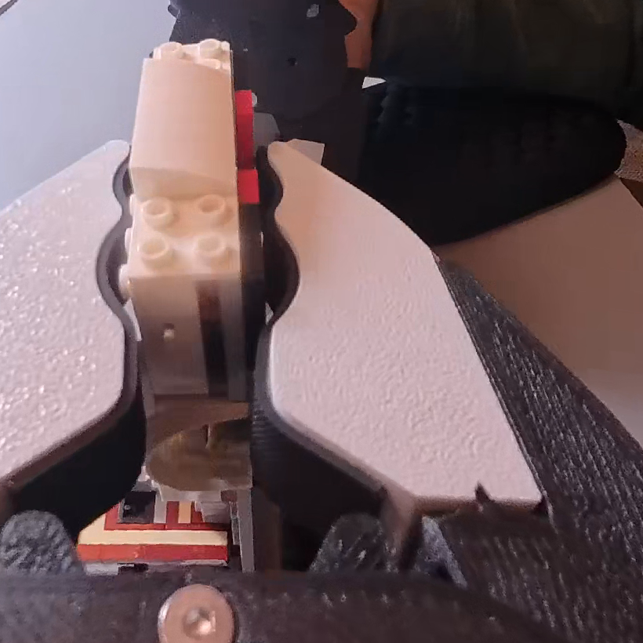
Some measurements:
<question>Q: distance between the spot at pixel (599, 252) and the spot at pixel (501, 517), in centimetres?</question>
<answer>About 30 centimetres.</answer>
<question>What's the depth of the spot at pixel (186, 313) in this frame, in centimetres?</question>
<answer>About 9 centimetres.</answer>
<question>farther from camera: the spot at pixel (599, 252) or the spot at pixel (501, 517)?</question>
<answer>The spot at pixel (599, 252).</answer>
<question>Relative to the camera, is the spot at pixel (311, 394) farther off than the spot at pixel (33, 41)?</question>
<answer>No.</answer>
